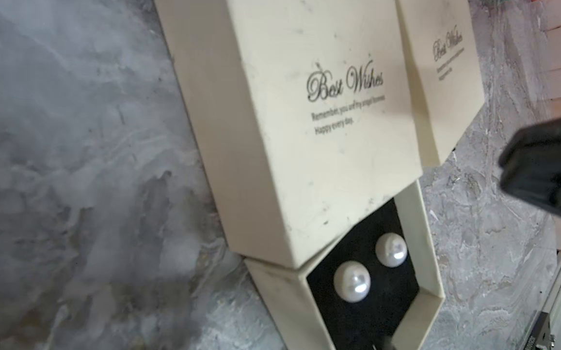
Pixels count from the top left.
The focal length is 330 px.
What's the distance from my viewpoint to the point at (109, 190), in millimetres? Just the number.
96
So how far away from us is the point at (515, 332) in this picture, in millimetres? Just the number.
325
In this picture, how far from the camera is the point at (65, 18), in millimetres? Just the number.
91
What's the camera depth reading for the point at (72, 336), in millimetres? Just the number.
90
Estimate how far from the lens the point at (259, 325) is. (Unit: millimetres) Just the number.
122
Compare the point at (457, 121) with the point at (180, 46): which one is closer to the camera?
point at (180, 46)
